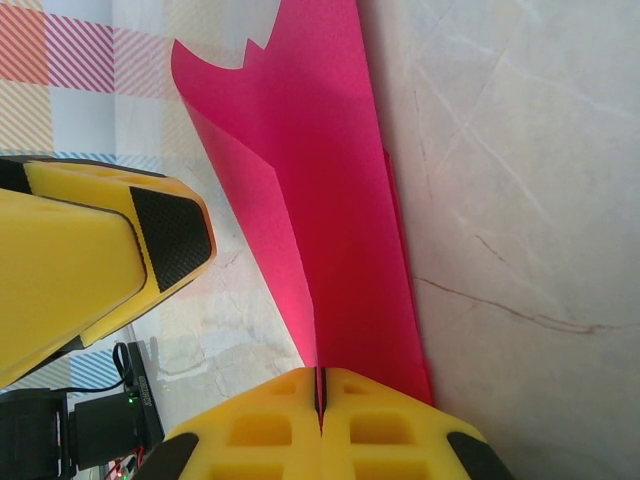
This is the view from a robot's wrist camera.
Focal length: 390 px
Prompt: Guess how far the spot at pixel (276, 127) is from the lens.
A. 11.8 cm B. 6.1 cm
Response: A.

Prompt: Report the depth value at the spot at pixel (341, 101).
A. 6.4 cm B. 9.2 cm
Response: B.

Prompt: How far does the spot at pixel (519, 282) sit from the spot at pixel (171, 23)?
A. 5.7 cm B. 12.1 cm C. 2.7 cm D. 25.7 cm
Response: D.

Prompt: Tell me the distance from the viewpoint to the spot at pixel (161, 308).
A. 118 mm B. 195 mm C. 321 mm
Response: C.

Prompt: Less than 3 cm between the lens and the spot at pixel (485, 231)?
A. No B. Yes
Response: A.

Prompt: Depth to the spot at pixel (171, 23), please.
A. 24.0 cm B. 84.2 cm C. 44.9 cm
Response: A.

